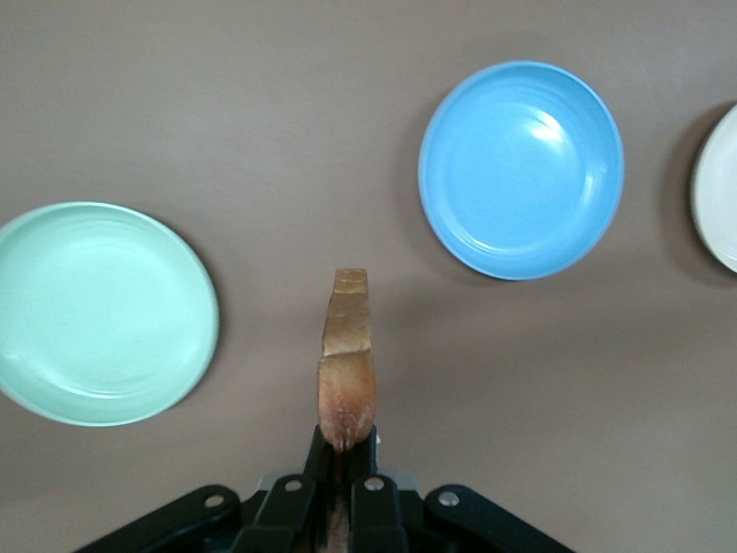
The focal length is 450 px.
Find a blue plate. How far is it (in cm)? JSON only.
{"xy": [523, 158], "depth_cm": 42.3}
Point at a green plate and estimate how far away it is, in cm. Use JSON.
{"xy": [108, 302], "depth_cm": 40.0}
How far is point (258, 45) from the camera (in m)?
0.387
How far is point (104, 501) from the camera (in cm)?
43.5
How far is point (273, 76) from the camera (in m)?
0.392
